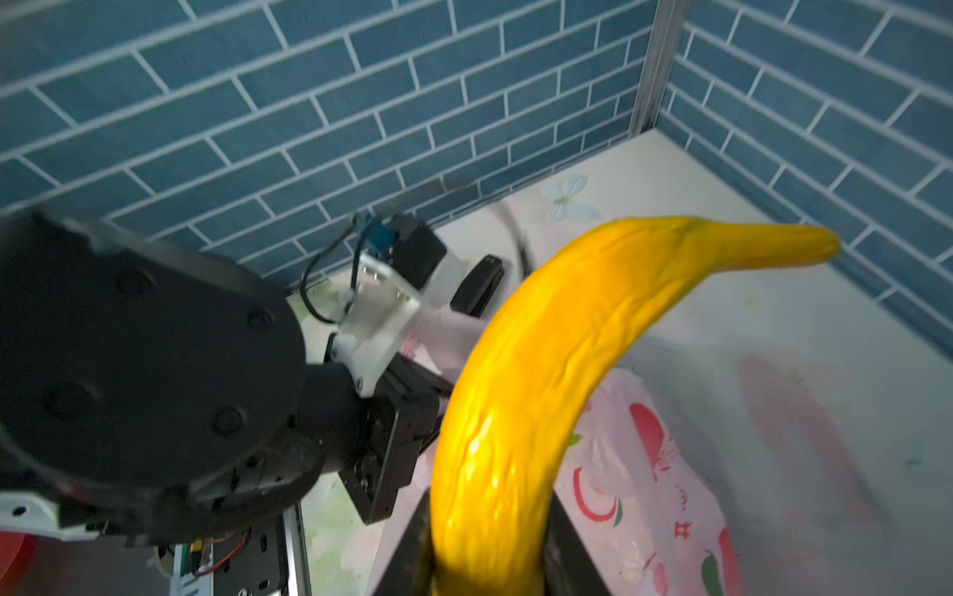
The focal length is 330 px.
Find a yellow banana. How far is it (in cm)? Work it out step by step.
Location: (583, 307)
Endpoints: (435, 549), (719, 223)
Span in the image = √((719 − 435)² + (549 − 223)²) = 432 px
Real span ≈ 9.0 cm
Distance = focal length × real span ÷ span in the image = 330 × 9.0 ÷ 432 = 6.9 cm
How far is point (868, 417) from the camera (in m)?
0.35
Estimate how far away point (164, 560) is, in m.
0.37
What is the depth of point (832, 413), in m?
0.36
